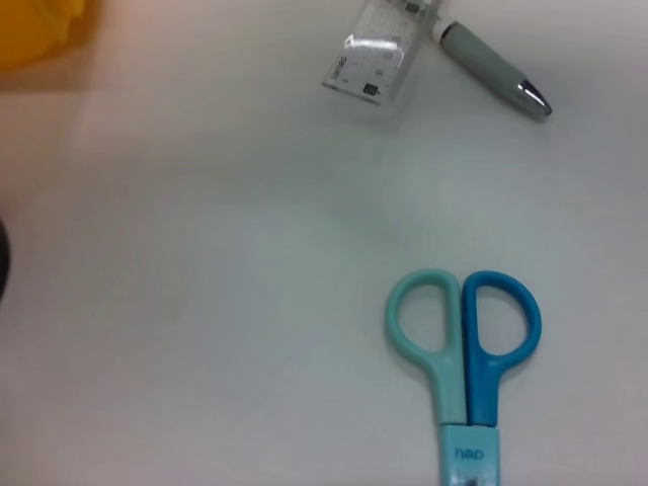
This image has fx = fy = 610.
Q: what length is the pen at (456, 39)
Tell me briefly.
A: I'd put the pen at (456, 39) at 2.5 in.
Q: Figure out whether the ruler at (375, 60) or the scissors at (464, 374) is nearer the camera. Tell me briefly.
A: The scissors.
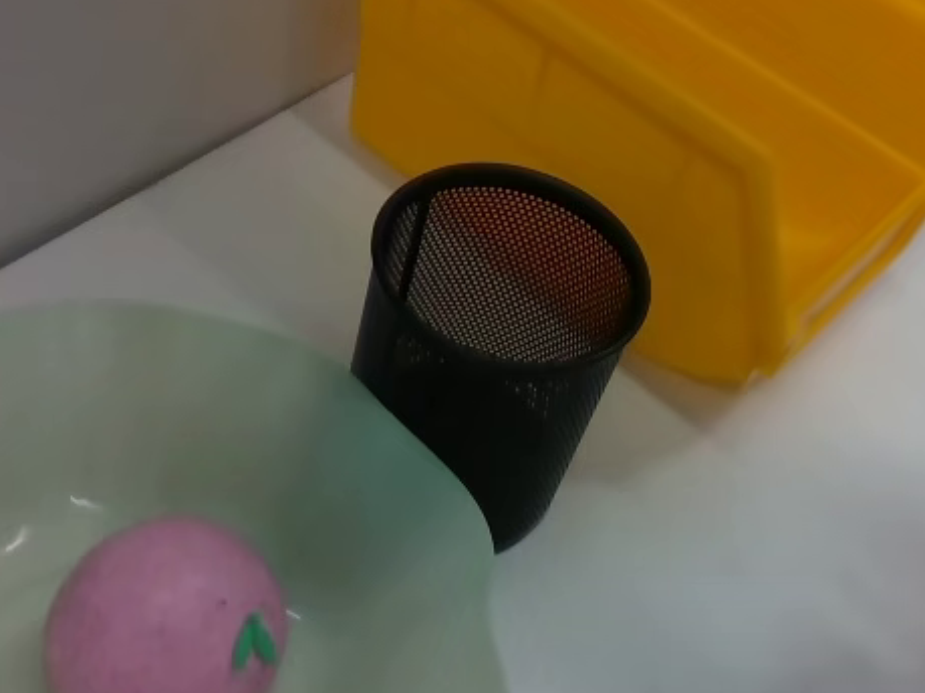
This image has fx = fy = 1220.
Q: Figure out whether the pen holder at (508, 293) or the yellow bin at (732, 73) is nearer the camera. Tell me briefly.
A: The pen holder.
